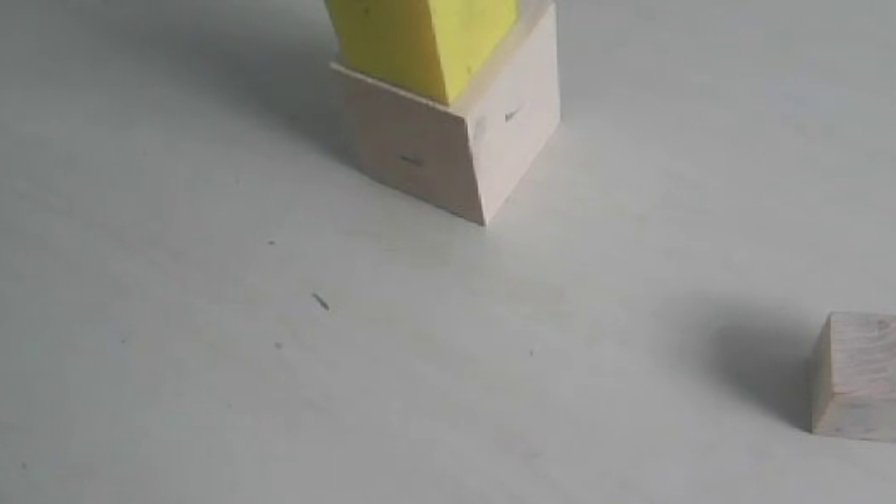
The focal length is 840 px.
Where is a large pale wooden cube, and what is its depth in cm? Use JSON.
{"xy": [458, 155], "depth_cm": 40.8}
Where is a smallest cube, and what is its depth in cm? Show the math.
Position in the image: (872, 364)
Edges: (873, 314), (873, 439)
Apparent size = 439 - 314 = 125 px
Real size ≈ 5.3 cm
Depth = focal length * real size / apparent size = 840 * 5.3 / 125 = 35.6 cm
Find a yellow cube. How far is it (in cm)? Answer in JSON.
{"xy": [424, 47], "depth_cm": 36.0}
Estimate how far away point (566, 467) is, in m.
0.38
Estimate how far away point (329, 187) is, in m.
0.48
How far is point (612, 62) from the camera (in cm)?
48.9
